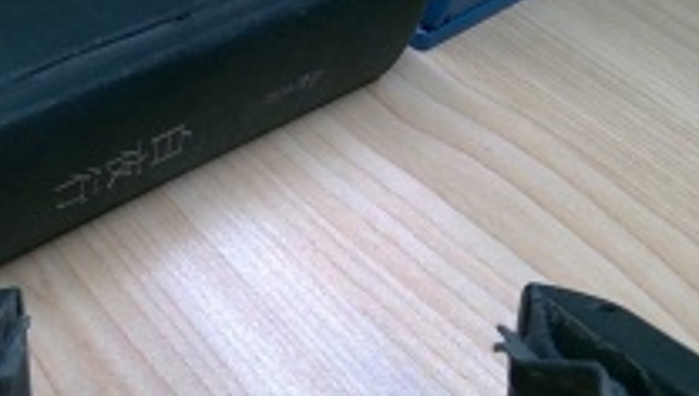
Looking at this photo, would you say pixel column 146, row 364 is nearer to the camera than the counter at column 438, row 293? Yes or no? Yes.
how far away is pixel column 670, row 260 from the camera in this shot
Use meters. 0.199
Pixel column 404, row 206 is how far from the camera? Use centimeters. 18.7
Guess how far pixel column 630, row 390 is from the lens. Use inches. 3.2
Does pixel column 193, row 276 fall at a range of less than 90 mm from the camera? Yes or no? No.
